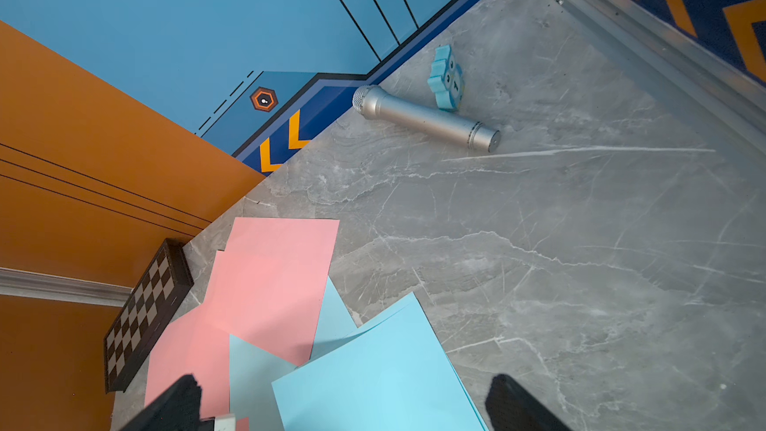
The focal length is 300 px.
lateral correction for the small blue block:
Right
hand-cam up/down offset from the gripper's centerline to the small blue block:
Up 7.1 centimeters
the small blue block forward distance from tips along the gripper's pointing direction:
33.4 centimeters
